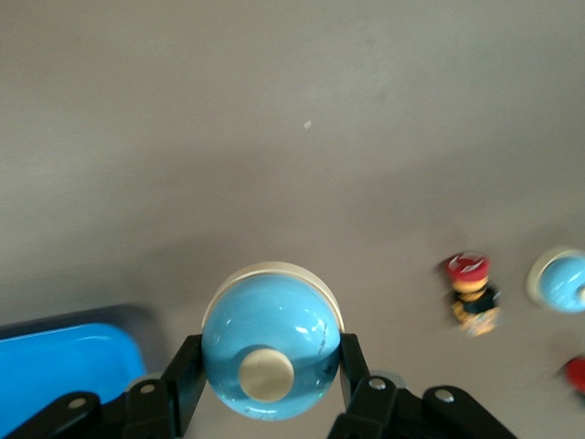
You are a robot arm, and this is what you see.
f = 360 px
- Which half of the photo could you skip when looking for the red-capped button at (473, 293), right or left? Return JSON.
- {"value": "left"}
- Which side of the red-capped button at (473, 293), right or left from the camera's view, is nearer to the light-blue dome bell for a hand to reach in? Return JSON.
- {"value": "left"}
- If both were identical tools, which would look larger to this wrist camera, the light-blue dome bell or the red-capped button at (473, 293)? Return JSON.
- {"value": "the light-blue dome bell"}
- Advising a photographer using on-camera flash on two matching objects: which risks being overexposed, the light-blue dome bell or the red-capped button at (473, 293)? Return JSON.
- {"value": "the light-blue dome bell"}
